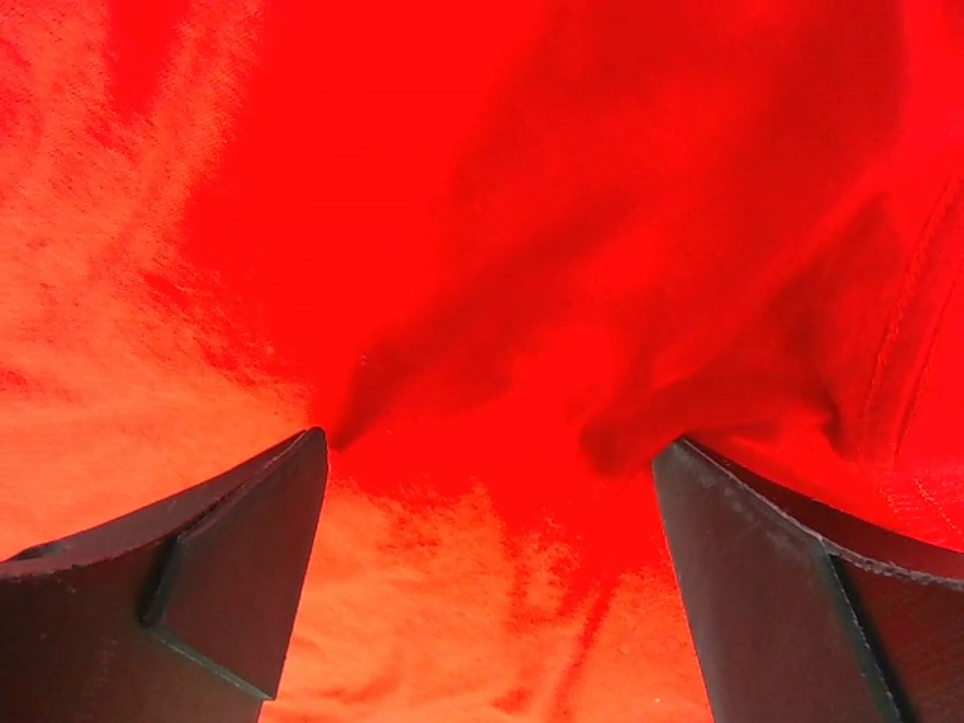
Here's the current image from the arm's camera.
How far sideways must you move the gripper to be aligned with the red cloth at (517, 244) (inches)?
right 0.2 in
